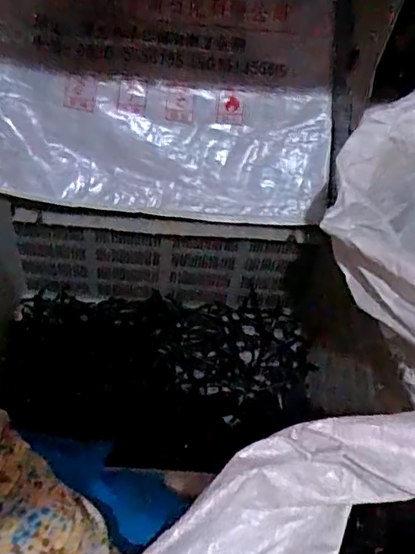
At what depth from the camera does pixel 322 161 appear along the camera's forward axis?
2.865 feet

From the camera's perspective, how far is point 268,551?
0.447 meters

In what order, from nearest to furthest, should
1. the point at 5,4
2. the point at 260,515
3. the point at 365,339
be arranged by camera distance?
the point at 260,515
the point at 5,4
the point at 365,339

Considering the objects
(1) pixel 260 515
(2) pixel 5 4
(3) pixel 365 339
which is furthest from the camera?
(3) pixel 365 339

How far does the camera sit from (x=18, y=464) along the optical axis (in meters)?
0.362

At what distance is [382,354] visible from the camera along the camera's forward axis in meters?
0.964

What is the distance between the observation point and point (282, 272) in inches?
37.55

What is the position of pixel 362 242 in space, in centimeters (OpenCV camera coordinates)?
(16.6, -3.8, 60.5)

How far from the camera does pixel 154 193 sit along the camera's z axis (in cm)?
86.0

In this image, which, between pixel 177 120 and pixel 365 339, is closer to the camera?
pixel 177 120

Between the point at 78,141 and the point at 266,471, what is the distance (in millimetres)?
599

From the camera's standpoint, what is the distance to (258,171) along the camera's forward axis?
887 mm

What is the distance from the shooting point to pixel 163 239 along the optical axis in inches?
35.44

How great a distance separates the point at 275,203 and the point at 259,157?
80 millimetres

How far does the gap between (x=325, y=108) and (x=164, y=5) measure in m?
0.308

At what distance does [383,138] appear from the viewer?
0.675 m

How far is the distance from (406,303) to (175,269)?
0.461 metres

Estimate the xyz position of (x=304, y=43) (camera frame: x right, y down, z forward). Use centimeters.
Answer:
(15.7, -37.8, 88.1)

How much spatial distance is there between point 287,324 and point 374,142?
0.433 meters

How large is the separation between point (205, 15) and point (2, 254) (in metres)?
0.530

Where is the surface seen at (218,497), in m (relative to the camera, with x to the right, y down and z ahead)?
(0.008, 0.162, 0.425)

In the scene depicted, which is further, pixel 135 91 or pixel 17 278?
pixel 17 278

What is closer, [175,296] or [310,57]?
[310,57]
